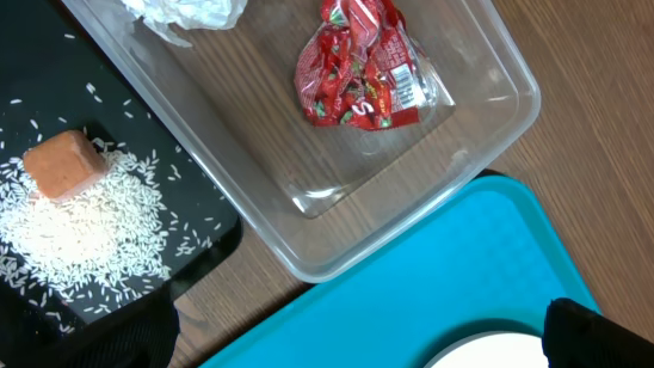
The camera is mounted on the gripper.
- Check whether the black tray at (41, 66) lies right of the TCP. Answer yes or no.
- No
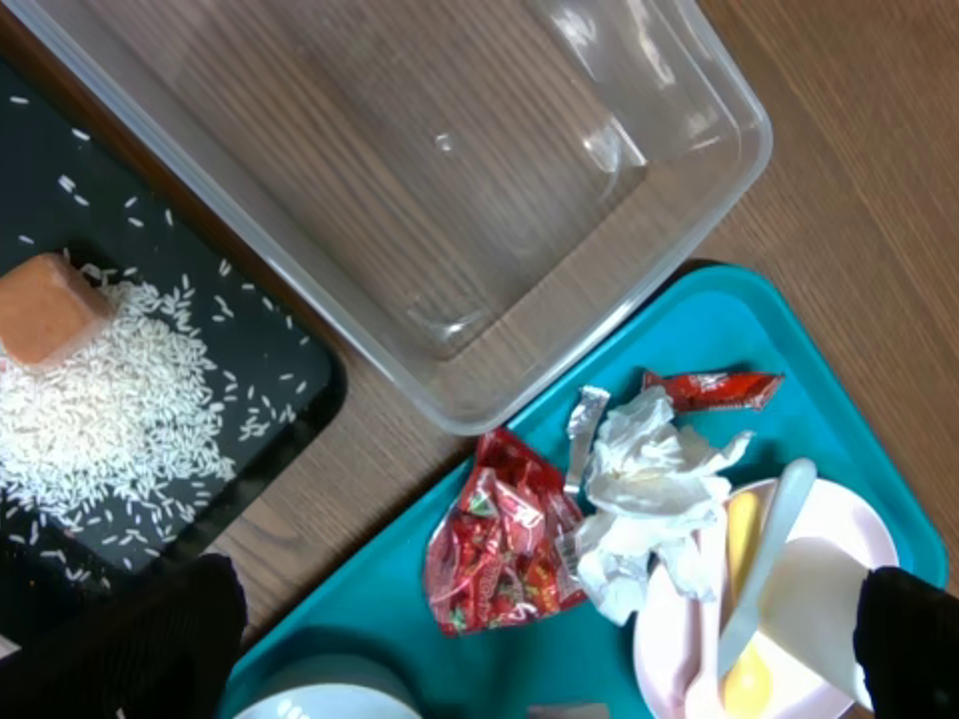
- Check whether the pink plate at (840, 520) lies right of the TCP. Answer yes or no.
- Yes
